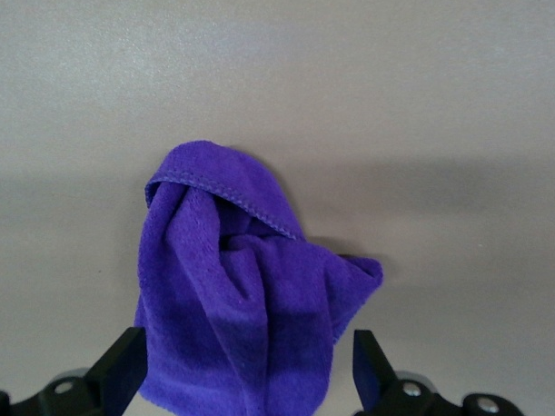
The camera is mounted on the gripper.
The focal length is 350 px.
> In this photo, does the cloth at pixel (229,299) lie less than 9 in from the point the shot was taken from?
Yep
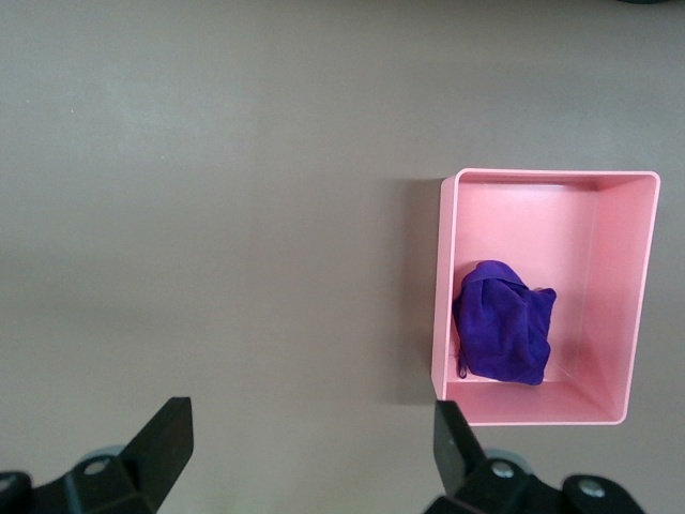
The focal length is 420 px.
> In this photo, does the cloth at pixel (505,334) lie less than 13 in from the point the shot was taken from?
Nope
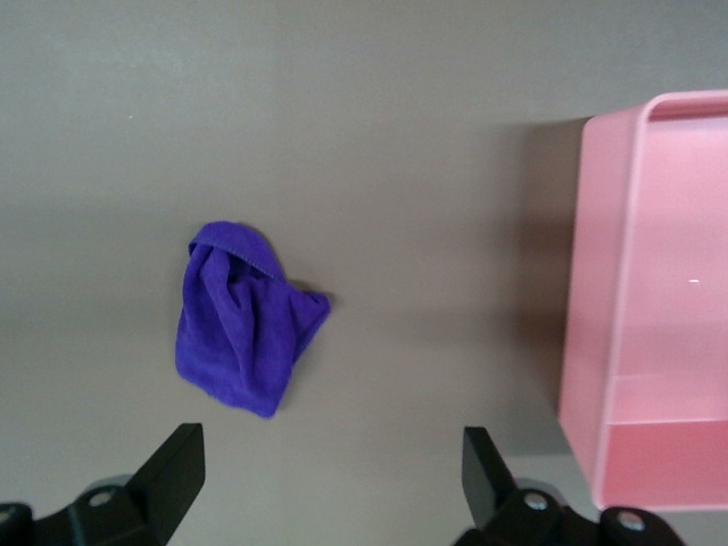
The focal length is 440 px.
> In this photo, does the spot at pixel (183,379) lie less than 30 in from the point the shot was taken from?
Yep
